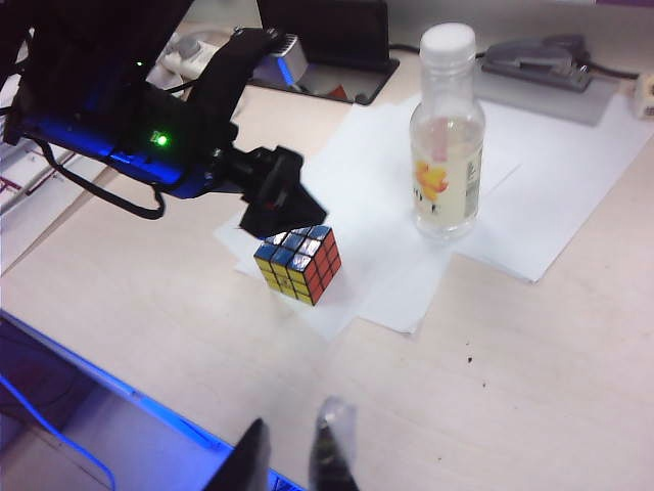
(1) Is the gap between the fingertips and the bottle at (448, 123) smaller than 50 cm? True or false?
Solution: True
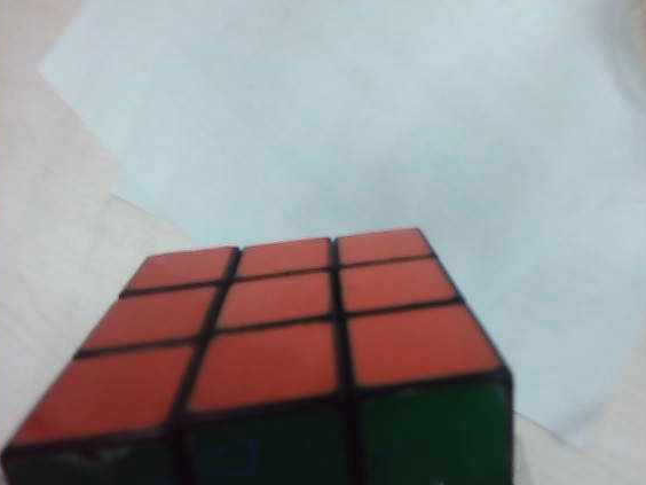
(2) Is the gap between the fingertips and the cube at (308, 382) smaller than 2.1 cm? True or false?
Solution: False
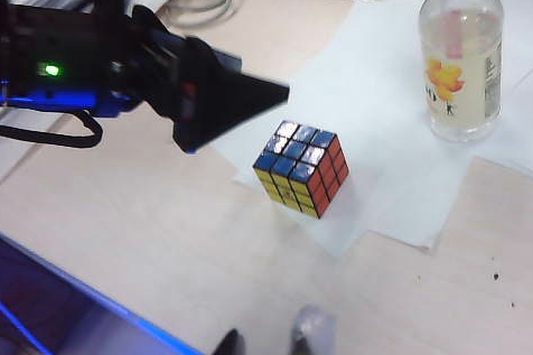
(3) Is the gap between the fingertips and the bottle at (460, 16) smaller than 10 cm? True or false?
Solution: False
